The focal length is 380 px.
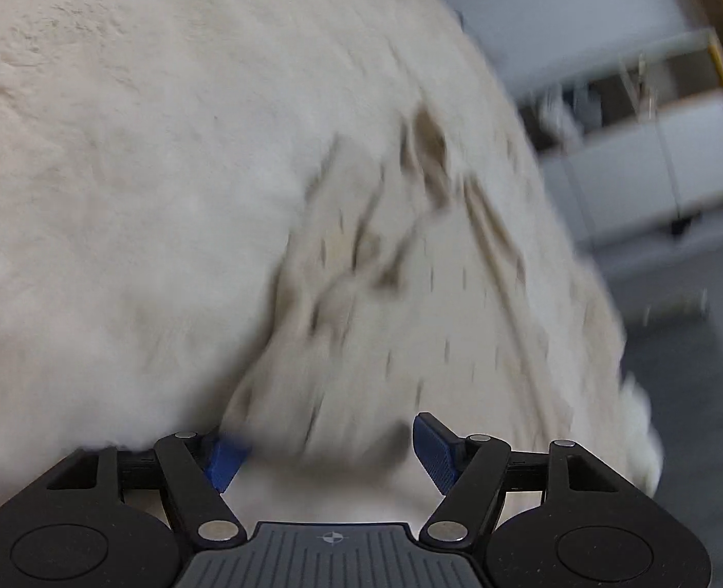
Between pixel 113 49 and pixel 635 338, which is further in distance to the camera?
pixel 635 338

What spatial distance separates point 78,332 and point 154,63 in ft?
0.41

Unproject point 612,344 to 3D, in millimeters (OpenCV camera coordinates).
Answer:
(906, 158, 1151)

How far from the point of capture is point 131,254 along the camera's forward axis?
4.41 inches

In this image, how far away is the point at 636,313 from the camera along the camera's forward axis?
62.09 inches

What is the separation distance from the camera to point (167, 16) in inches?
5.54

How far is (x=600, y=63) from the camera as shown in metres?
1.51

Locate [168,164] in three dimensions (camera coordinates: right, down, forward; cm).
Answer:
(-7.3, -5.2, 12.9)

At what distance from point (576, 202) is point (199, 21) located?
2.17 m

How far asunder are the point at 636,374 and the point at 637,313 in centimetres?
38.6

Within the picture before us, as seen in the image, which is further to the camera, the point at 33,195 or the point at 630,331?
the point at 630,331

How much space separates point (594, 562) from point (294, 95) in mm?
246

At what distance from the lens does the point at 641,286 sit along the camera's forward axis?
1.78 metres

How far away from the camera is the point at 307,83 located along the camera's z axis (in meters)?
0.22

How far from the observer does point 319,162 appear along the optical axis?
21.0cm

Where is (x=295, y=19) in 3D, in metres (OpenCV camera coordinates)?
(-0.045, -0.215, 0.240)

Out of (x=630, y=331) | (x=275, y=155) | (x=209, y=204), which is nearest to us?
(x=209, y=204)

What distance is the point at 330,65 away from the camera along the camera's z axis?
25.8 centimetres

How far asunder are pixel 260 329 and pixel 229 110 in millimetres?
107

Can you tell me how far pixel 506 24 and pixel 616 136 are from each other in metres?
0.82

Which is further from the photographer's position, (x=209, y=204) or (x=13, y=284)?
(x=209, y=204)

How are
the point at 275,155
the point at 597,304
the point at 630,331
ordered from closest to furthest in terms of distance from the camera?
the point at 275,155
the point at 597,304
the point at 630,331

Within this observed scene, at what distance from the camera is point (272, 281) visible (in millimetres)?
159
